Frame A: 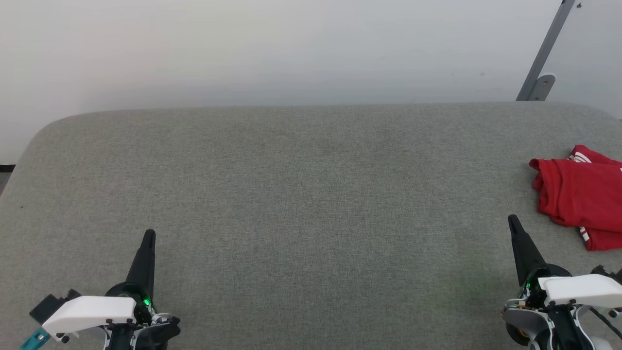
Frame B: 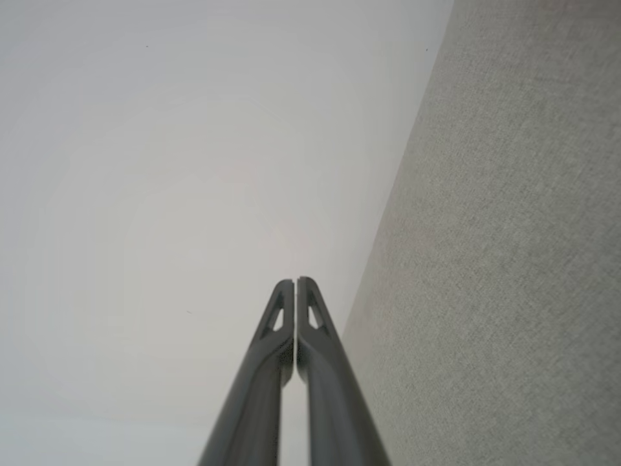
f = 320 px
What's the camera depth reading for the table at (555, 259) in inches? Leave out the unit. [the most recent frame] 6.2
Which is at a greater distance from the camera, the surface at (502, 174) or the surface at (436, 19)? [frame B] surface at (436, 19)
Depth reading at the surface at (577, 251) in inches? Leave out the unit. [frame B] 5.8
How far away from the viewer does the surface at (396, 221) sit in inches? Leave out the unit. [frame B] 14.4
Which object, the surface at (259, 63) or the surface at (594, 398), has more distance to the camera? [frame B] surface at (259, 63)
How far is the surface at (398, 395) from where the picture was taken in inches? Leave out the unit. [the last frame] 11.5
